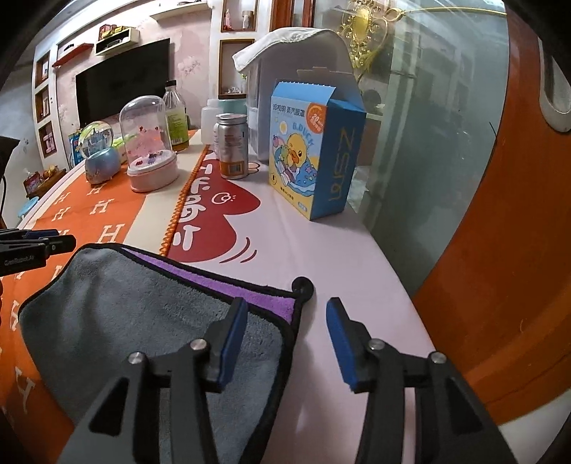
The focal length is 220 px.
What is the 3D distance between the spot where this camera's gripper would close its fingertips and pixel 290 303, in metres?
0.05

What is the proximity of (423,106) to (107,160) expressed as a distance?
691mm

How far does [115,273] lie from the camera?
0.614 ft

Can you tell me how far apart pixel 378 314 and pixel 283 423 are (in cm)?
13.1

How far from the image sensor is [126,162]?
17.98 inches

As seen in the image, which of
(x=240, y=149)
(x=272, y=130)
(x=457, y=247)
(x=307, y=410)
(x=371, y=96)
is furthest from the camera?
(x=371, y=96)

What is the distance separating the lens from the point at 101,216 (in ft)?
0.90

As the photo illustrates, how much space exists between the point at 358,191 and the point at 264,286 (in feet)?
1.61

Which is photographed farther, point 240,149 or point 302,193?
point 240,149

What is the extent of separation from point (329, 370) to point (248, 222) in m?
0.20

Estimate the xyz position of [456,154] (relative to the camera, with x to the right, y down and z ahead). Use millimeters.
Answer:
(255, -136, 231)

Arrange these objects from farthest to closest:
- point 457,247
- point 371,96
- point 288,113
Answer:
1. point 371,96
2. point 288,113
3. point 457,247

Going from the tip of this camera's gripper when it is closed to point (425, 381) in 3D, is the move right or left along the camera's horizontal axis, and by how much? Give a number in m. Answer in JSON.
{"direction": "right", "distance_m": 0.053}

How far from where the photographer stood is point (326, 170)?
24.9 centimetres

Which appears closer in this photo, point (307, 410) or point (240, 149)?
point (307, 410)

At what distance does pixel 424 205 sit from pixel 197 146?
56.4 cm

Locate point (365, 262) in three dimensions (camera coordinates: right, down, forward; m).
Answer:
(0.092, 0.020, 0.242)

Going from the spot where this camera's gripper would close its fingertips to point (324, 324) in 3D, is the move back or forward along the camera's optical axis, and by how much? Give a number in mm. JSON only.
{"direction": "forward", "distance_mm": 52}

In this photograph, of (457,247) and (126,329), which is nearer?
(126,329)

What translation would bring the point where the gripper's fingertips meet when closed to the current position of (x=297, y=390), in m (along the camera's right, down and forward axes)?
(0.007, 0.071, 0.007)

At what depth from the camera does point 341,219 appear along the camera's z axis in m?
0.30

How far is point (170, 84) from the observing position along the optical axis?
374 millimetres

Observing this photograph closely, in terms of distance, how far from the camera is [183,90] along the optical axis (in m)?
1.44

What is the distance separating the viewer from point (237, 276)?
215 mm

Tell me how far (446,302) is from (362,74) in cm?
37.7

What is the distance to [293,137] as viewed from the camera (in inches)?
10.18

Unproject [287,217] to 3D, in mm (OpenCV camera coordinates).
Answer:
(1, -37, 296)
